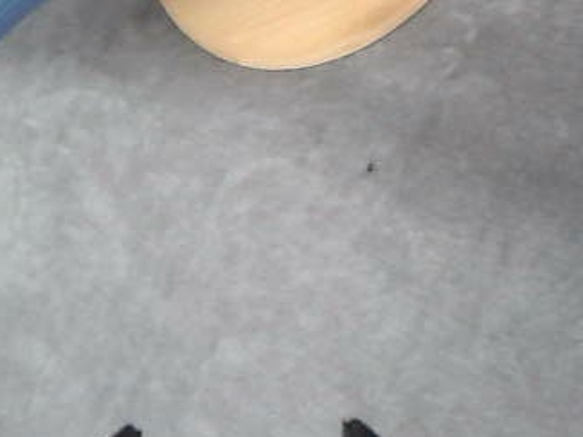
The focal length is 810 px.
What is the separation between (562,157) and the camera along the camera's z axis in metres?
0.273

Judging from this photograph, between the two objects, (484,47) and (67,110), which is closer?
(484,47)

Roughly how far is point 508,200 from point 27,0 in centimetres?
16.6

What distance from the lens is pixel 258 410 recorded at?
0.991 ft

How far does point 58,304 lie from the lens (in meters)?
0.349

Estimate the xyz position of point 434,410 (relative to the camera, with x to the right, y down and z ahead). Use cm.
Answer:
(4.8, 6.5, 27.6)

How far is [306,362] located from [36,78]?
187mm

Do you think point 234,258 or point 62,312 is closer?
point 234,258

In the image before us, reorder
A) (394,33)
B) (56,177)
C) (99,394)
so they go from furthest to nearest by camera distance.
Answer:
(56,177)
(99,394)
(394,33)

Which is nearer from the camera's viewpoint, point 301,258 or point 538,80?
point 538,80

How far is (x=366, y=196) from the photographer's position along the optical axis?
0.980 feet

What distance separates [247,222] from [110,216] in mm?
67

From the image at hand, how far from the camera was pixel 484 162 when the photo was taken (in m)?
0.283

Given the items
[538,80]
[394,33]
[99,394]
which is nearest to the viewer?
[538,80]

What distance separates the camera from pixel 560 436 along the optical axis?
259 millimetres

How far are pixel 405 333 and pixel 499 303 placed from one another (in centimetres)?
3.3

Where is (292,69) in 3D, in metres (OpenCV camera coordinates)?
(0.000, -0.057, 0.317)

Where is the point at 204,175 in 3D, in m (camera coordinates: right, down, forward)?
(-0.035, -0.018, 0.328)

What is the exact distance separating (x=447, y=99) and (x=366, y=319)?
0.270ft

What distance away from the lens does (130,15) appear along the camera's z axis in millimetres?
357

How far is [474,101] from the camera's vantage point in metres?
0.288

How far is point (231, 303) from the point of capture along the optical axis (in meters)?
0.314

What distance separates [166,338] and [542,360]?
5.63 inches
